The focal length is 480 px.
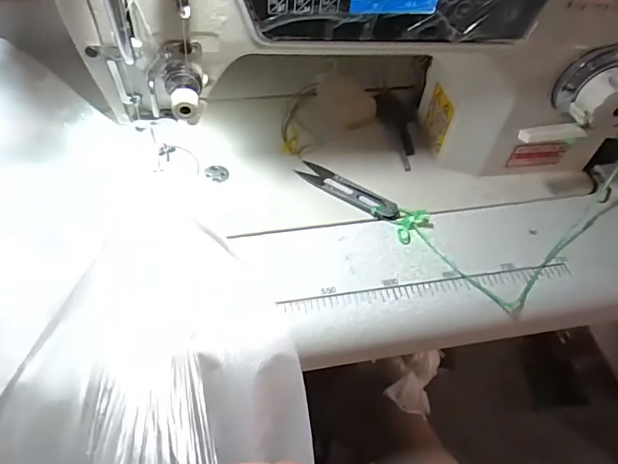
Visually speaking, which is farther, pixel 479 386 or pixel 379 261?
pixel 479 386

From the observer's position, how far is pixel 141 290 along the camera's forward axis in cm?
34.4

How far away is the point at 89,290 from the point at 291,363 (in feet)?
0.489

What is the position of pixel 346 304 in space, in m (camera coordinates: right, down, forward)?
(0.028, 0.054, 0.365)

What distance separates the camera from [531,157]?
1.437 feet

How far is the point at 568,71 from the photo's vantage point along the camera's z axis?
1.205ft

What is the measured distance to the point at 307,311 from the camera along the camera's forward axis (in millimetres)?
357

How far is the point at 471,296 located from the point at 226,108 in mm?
285

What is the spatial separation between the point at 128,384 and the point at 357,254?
7.51 inches

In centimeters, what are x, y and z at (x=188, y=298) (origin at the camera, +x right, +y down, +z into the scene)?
(-8.7, 4.8, 34.9)

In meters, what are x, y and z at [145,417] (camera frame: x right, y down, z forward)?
(-0.101, 0.114, 0.298)

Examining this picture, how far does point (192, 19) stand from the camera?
0.296 metres

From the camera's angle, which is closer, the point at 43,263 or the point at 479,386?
the point at 43,263

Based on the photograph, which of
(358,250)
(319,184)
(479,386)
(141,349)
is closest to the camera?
(141,349)

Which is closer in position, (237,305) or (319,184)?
(237,305)

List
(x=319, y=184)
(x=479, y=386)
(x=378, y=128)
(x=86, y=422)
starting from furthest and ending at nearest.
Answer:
1. (x=479, y=386)
2. (x=378, y=128)
3. (x=319, y=184)
4. (x=86, y=422)

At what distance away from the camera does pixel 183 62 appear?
1.029 ft

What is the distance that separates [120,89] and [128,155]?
0.086m

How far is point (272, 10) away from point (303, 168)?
17.1cm

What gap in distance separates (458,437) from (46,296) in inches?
27.47

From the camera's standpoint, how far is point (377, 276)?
14.93 inches

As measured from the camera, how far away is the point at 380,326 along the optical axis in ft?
1.176

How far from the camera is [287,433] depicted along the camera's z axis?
1.151 ft
